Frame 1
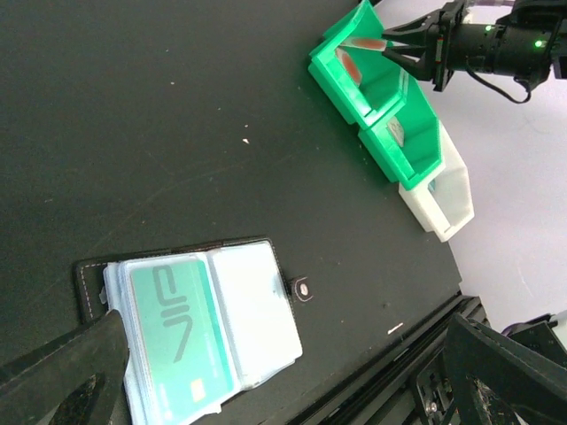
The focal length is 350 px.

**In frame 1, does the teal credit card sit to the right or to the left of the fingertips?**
left

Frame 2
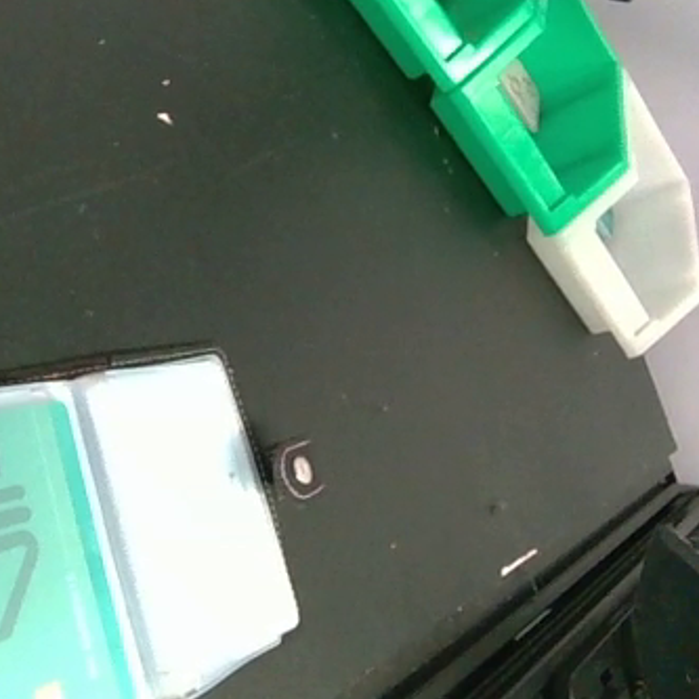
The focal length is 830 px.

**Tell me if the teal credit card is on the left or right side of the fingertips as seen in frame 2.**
left

